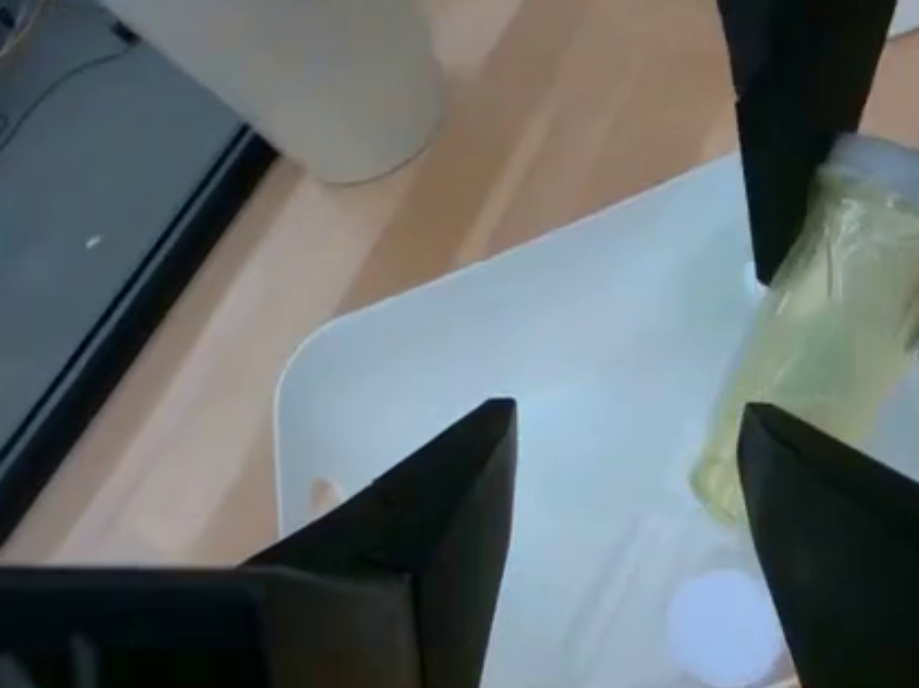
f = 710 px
(1) Please report the left/right offset of the white pot at (280,16) from the gripper.
1) 126 millimeters to the left 2) 126 millimeters to the right
Solution: 1)
(2) Along the gripper's axis, how far is the white pot at (280,16) ahead of the jaws?
1) 450 millimeters 2) 967 millimeters 3) 209 millimeters
Solution: 3)
(3) Along the hand's up/down axis, how far is the white pot at (280,16) from the gripper's pointing line?
1) 70 millimeters up 2) 70 millimeters down
Solution: 1)
